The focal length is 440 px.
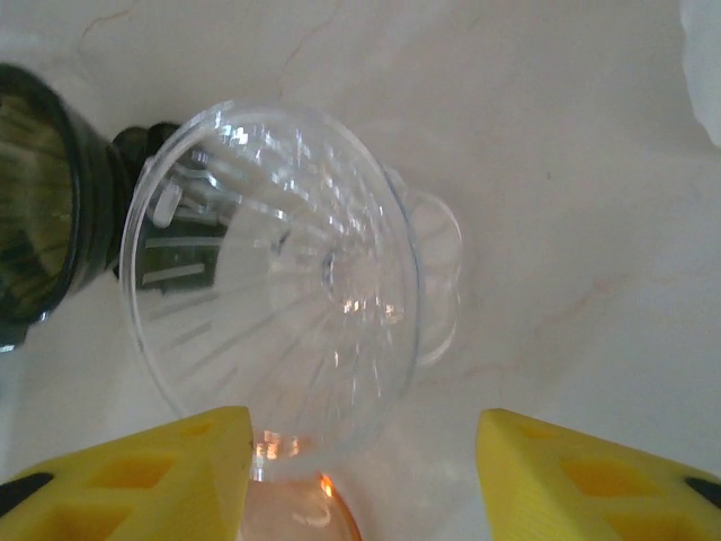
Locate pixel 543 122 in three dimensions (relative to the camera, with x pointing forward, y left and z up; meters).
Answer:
(0.162, -0.068, 0.055)

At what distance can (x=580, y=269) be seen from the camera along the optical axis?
0.160 meters

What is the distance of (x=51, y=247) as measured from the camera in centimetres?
22.4

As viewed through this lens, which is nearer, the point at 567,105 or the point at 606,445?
the point at 606,445

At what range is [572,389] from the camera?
164mm

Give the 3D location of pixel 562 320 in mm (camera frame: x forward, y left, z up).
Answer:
(164, -76, -19)

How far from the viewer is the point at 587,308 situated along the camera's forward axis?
0.160m

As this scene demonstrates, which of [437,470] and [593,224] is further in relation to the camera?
[437,470]

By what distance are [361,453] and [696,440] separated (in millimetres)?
130

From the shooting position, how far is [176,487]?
0.200ft

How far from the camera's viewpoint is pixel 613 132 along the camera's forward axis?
15.3 cm

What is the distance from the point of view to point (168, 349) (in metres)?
0.155

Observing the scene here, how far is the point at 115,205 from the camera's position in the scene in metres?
0.178

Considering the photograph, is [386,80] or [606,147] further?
[386,80]

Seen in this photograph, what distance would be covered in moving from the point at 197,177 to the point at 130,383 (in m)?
0.187

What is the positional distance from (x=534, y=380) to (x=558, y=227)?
2.32 inches

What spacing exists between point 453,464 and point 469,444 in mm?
12
